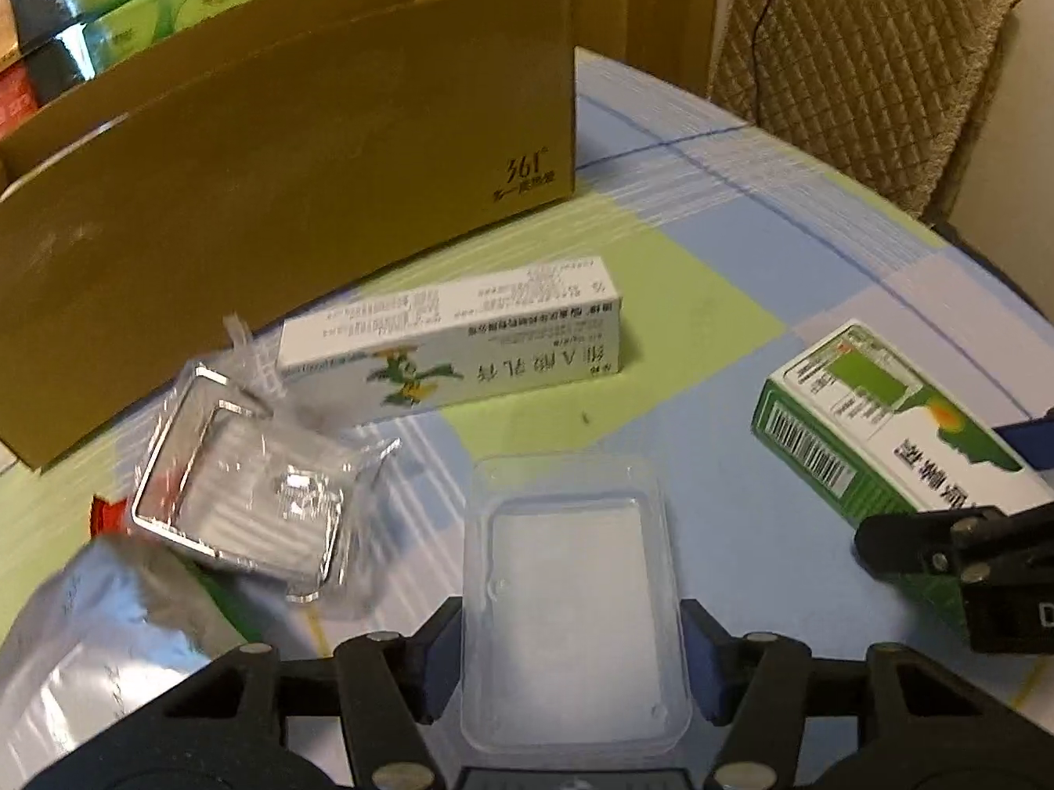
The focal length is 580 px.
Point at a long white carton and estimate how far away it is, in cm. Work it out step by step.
Position in the image: (454, 348)
Edge pixels: (437, 284), (460, 403)
Apparent size = sqrt((460 - 437)^2 + (403 - 284)^2) = 121 px
Actual size ≈ 4.5 cm
Distance from the camera = focal length * actual size / apparent size = 580 * 4.5 / 121 = 21.6 cm
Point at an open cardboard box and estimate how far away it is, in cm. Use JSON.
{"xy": [274, 167], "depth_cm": 19.1}
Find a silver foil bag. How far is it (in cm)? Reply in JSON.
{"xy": [102, 645], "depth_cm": 11.1}
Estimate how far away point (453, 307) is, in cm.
19.6
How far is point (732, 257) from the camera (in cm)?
27.2
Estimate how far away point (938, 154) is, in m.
0.55
